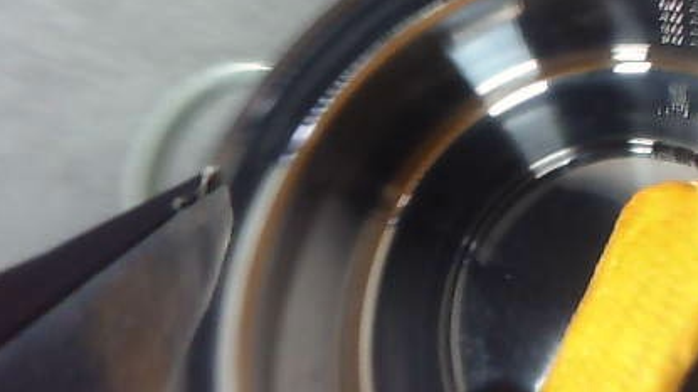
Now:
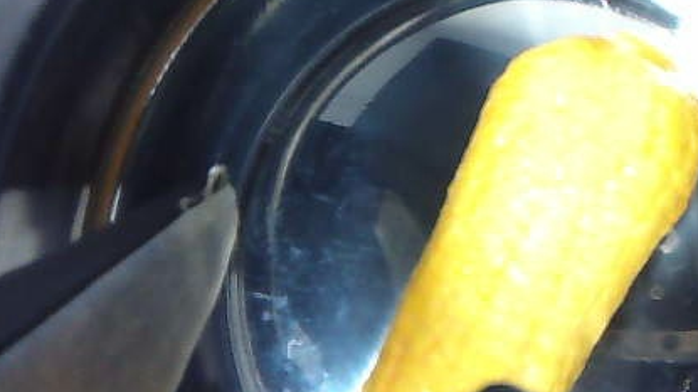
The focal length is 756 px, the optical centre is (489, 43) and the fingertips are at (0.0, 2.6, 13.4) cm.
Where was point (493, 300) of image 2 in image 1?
[624, 331]
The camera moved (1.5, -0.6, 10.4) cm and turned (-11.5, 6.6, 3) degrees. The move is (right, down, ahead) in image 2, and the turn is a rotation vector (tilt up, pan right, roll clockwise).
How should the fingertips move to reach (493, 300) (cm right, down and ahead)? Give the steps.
In image 1: (624, 331)
Lens distortion: small
Corrected for the turn = (624, 331) rotated by (11.5, -6.6, -3) degrees = (541, 160)
Disparity in y = 160 − 300 = -140 px
Pixels from centre = 160 − 43 = 117 px
Depth = (focal length × move down − pixels from centre × move ahead) / disparity = (756 × (-0.6) − 117 × 10.4) / (-140) = (-453.6 − 1216.8) / (-140) = -1670.4 / (-140) = 11.9 cm
Right of the camera = (x − centre x) × depth / focal length = (493 − 489) × 11.9 / 756 = 0.1 cm
Down from the camera = (y − centre y) × depth / focal length = (300 − 43) × 11.9 / 756 = 4.0 cm
Offset = (right, down, depth) − fingertips = (0.1, 4.0, 11.9) − (0.0, 2.6, 13.4) = (0.1, 1.4, -1.5) cm
Would closing now pinch that exact spot? yes
